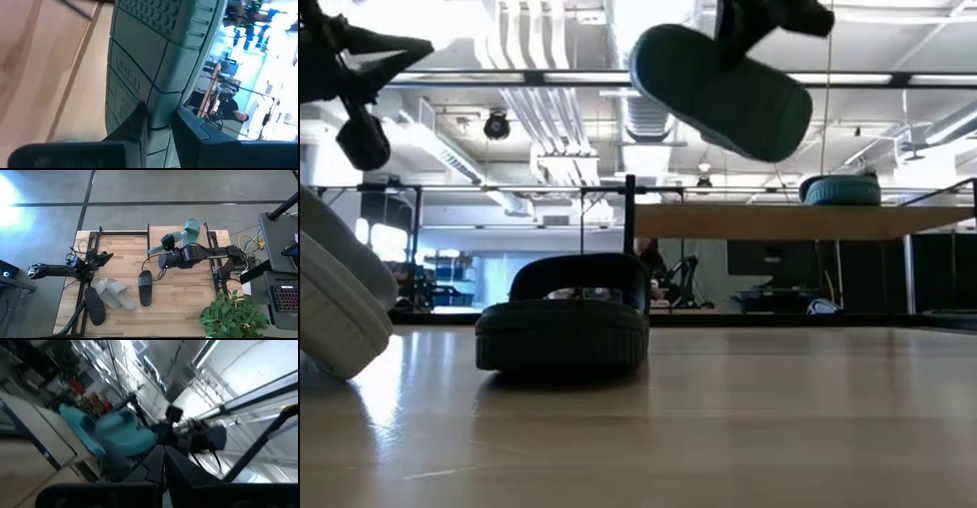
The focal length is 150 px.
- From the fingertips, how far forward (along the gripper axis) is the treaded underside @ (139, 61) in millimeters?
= 7
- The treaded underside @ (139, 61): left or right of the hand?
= left
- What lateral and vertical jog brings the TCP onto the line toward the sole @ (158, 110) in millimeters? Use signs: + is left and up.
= (4, 10)
